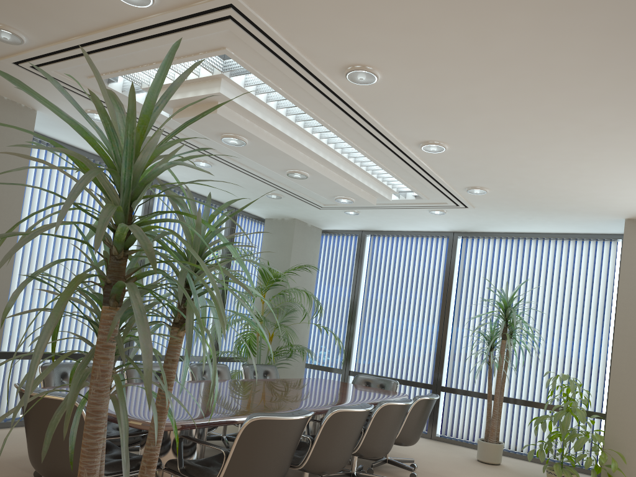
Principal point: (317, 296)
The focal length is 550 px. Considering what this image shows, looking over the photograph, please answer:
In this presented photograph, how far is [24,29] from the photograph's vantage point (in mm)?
3432

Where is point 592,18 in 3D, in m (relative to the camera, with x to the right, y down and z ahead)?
(1.31, -1.33, 2.62)

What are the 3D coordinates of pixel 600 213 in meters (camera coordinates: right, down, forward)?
(3.13, -0.92, 6.05)

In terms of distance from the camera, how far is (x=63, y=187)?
607 centimetres

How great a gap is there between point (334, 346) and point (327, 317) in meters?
0.50

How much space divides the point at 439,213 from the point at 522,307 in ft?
6.15

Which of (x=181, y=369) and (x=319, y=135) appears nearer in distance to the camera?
(x=319, y=135)

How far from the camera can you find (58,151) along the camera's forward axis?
52.6 inches

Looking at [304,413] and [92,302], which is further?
[304,413]

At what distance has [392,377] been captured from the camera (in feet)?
27.3

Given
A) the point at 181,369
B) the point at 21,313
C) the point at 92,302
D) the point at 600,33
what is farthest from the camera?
the point at 181,369

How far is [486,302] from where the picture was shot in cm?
779

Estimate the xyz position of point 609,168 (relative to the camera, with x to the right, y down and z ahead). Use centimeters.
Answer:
(245, -108, 460)

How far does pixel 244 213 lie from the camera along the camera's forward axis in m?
8.48

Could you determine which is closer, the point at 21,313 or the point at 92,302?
the point at 21,313

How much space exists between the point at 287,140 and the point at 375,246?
443 cm

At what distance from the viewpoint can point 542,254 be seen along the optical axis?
753 cm

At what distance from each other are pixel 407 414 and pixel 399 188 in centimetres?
252

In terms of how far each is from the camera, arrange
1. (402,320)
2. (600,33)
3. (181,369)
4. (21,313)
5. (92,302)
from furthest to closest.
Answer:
(402,320) > (181,369) > (600,33) > (92,302) > (21,313)

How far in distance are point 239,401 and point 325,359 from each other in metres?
4.79

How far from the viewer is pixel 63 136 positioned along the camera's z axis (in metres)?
5.65

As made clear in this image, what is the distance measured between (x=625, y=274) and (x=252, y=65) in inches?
188

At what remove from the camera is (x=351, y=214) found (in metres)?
7.58
